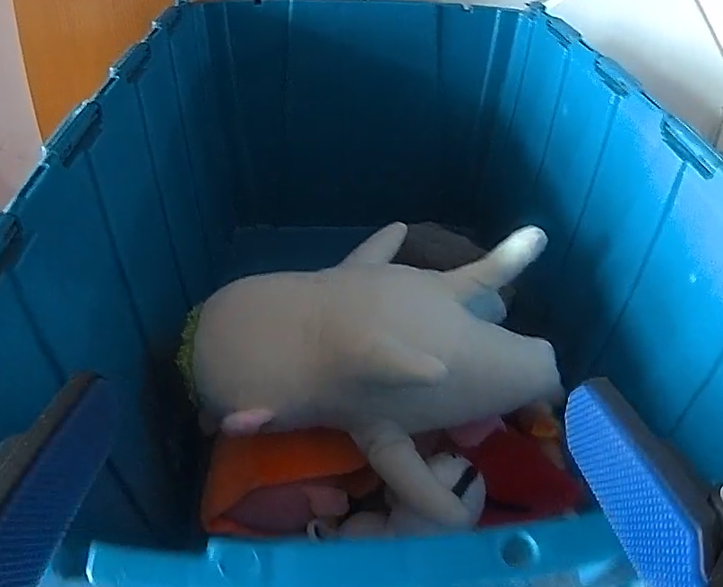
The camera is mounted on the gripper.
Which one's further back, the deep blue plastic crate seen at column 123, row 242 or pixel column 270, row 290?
pixel column 270, row 290
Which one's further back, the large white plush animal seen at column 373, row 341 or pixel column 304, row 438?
pixel column 304, row 438
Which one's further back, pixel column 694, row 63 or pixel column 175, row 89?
pixel column 694, row 63
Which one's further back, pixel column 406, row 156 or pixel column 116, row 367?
pixel column 406, row 156
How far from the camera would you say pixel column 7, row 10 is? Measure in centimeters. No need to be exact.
69
